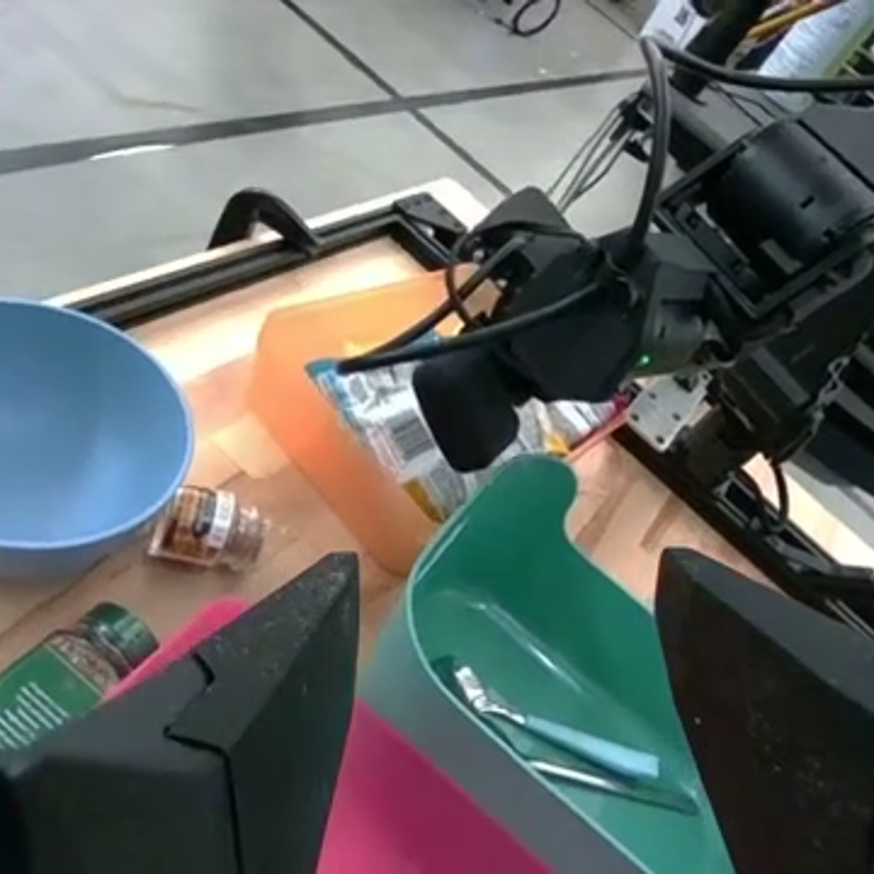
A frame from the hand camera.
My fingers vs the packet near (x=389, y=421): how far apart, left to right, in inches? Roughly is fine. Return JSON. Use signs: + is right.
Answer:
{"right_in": -2}
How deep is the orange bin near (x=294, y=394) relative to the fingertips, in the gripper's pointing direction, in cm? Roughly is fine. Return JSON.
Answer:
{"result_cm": 38}
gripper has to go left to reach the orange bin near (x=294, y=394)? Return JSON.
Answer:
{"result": true}
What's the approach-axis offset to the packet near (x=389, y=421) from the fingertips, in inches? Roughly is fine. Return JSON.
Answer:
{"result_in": 15}
